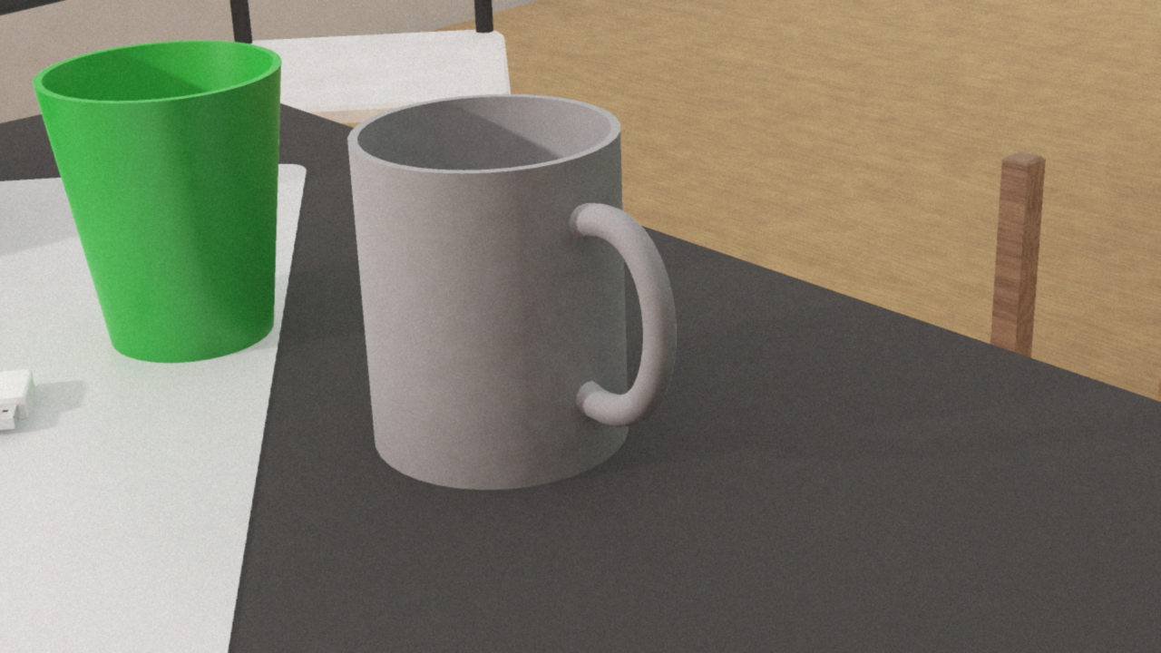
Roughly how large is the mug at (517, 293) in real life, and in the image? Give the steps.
Physical size ~ 13.3 cm
Endpoints: (499, 94), (535, 485)
Apparent size = sqrt((535 - 499)**2 + (485 - 94)**2) = 393 px
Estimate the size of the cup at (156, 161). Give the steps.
Physical size ~ 12.6 cm
Endpoints: (156, 43), (156, 362)
Apparent size = 362 - 43 = 319 px
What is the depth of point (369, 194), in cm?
52.6
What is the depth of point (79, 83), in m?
0.653
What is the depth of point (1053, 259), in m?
3.017
